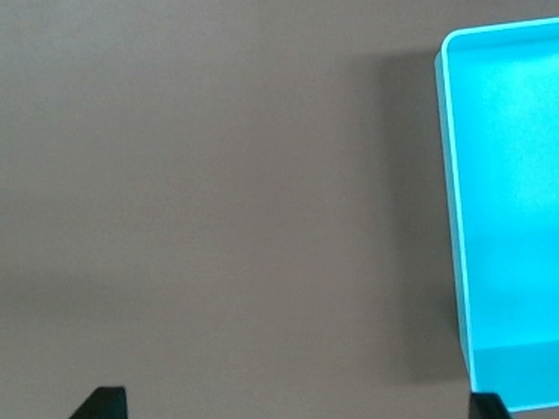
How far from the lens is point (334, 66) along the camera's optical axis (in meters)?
0.536

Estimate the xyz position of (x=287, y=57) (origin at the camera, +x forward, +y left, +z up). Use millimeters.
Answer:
(539, -8, 141)

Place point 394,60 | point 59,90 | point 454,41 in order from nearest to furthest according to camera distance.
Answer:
point 454,41
point 394,60
point 59,90

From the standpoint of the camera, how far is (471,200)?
0.546 m

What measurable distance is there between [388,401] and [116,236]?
0.323 m

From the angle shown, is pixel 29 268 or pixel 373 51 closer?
pixel 373 51

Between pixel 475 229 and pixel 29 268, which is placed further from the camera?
pixel 29 268

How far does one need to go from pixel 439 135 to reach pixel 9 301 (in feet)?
1.508

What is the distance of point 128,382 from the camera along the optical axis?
0.625m

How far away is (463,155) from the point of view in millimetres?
538

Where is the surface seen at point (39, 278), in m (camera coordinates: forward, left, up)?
(0.611, 0.238, -0.069)

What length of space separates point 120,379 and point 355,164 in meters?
0.329

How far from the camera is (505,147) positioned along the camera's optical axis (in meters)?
0.532

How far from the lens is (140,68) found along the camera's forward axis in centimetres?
55.6

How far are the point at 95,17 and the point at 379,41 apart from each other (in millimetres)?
264

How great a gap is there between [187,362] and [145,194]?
0.178 metres

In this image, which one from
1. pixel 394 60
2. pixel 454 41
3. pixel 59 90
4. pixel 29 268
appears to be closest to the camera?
pixel 454 41

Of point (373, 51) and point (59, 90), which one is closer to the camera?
point (373, 51)

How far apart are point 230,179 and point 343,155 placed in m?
0.111

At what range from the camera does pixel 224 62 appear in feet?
1.793

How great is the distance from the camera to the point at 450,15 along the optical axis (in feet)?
1.689

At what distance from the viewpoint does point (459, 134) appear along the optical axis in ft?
1.753

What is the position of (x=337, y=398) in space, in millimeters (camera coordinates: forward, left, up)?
(605, -61, -196)
